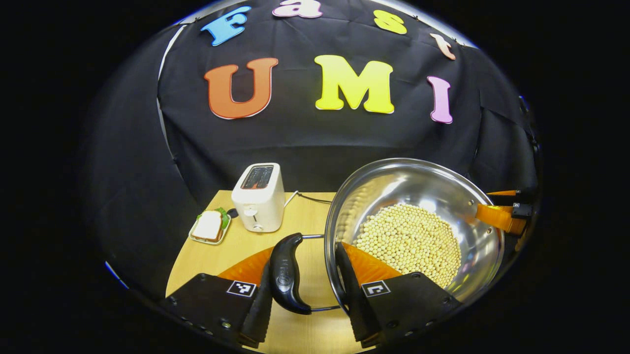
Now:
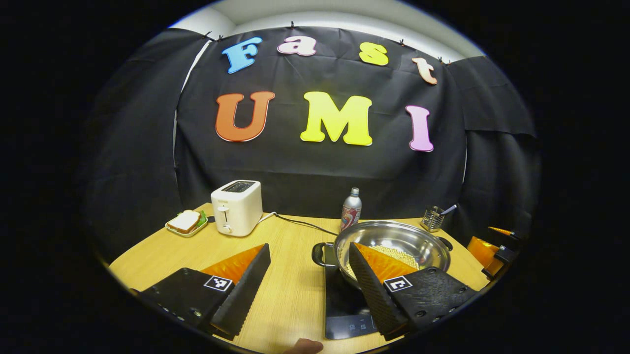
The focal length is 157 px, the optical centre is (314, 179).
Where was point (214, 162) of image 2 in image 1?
[217, 145]
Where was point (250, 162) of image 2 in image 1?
[259, 138]
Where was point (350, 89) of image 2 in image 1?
[368, 54]
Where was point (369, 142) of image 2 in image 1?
[391, 110]
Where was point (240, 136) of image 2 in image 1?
[243, 112]
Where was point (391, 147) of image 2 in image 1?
[413, 116]
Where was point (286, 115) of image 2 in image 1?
[295, 82]
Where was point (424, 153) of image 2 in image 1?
[443, 124]
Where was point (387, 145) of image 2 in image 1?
[409, 114]
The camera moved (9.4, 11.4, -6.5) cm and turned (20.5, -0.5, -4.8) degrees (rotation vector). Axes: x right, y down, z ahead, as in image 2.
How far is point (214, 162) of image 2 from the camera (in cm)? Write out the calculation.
Same point in image 1: (217, 145)
Lens distortion: too large to triangulate
Depth ≈ 70.0 cm
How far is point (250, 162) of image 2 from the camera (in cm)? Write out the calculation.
Same point in image 1: (259, 138)
Lens distortion: too large to triangulate
Depth ≈ 72.1 cm
